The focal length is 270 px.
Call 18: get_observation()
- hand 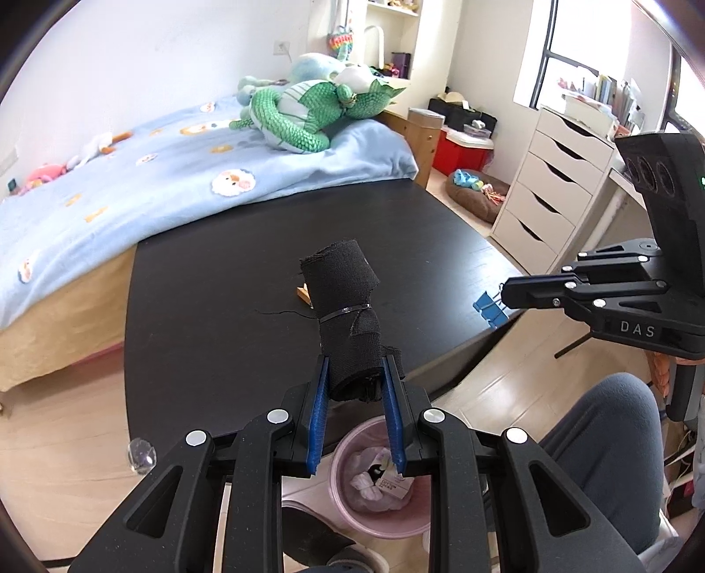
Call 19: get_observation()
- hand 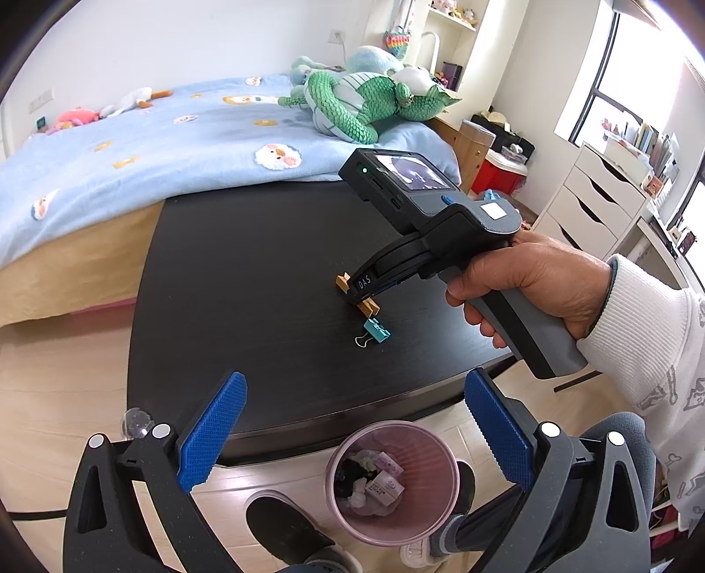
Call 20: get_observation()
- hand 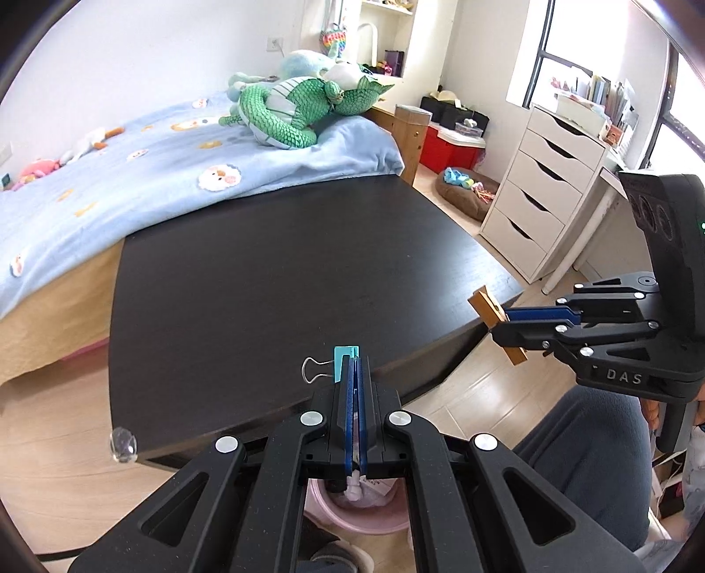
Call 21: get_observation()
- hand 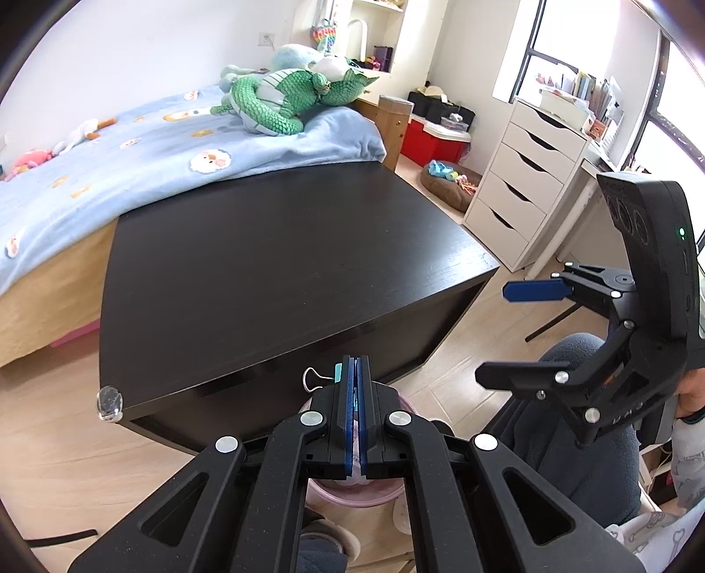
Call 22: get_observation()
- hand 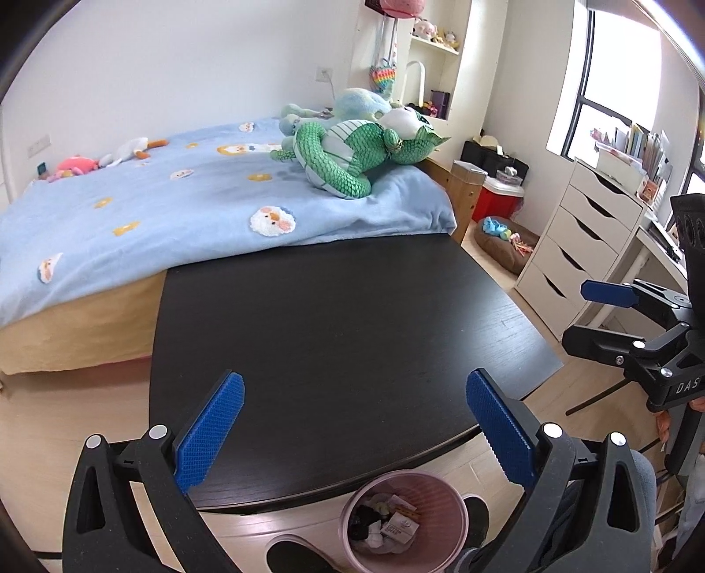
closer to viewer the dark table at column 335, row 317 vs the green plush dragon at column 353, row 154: the dark table
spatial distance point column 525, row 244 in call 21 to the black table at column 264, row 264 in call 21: 105.2 centimeters
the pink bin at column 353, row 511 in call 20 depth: 41.2 centimeters
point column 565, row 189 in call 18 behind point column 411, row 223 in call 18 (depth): 27.4 centimeters
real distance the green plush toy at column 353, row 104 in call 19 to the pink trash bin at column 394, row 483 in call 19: 79.6 centimeters
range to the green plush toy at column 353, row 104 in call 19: 46.8 centimeters
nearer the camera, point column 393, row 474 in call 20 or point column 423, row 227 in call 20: point column 393, row 474 in call 20
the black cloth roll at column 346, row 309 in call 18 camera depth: 12.1 centimeters
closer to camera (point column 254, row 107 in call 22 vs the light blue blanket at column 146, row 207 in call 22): the light blue blanket at column 146, row 207 in call 22
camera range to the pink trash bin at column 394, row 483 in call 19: 46.1 centimeters
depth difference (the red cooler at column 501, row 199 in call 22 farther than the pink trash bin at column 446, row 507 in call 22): 106.4 centimeters
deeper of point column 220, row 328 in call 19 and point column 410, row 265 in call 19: point column 220, row 328 in call 19
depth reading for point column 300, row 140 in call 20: 49.7 centimeters
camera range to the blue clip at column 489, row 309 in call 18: 17.4 centimeters
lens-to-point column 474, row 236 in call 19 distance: 13.3 centimeters
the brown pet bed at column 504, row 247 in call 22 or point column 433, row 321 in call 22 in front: point column 433, row 321 in call 22
